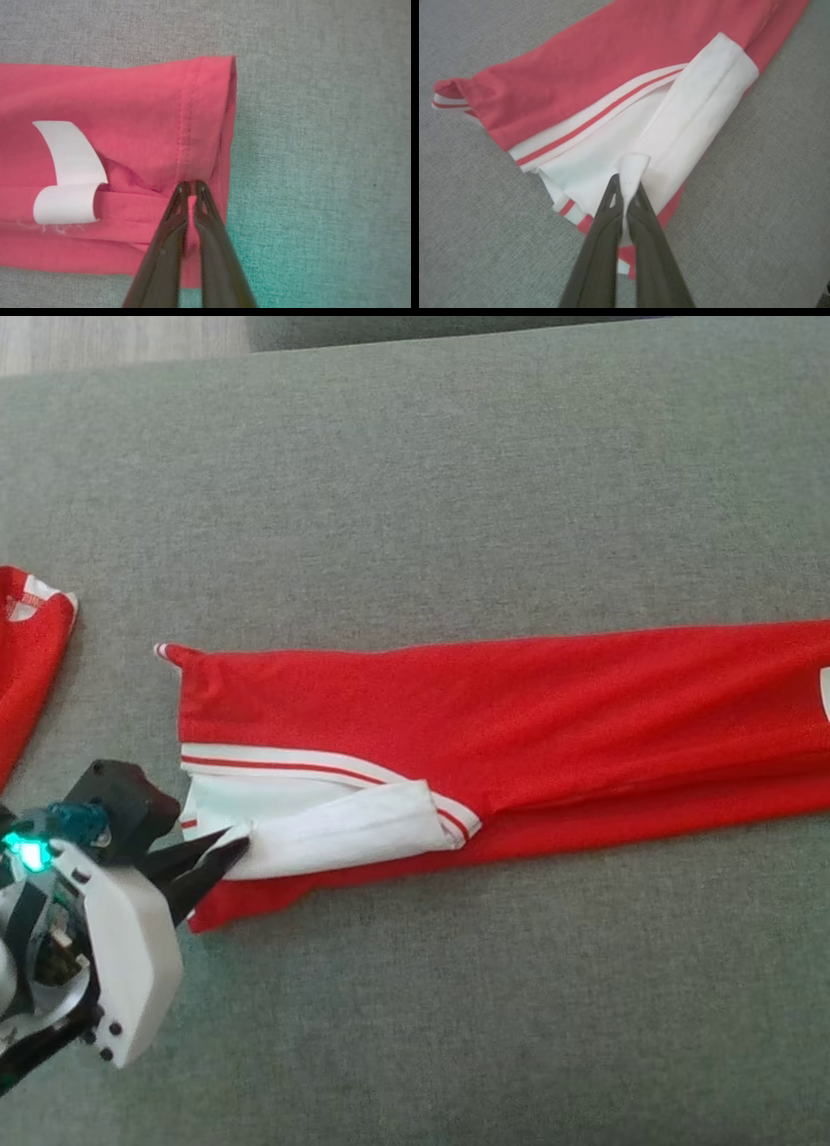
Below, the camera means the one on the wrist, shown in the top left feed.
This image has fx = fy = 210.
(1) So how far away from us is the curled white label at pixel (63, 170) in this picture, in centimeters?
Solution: It's about 9.7 cm away.
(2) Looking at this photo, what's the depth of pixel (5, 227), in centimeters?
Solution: Approximately 8.9 cm.
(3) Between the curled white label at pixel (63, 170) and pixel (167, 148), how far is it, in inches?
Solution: My estimate is 2.1 in.
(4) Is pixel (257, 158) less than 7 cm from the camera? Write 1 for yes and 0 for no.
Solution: 0
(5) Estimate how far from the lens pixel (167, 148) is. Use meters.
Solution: Close to 0.091 m.
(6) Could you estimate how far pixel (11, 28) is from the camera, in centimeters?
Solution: 12.4 cm or so.
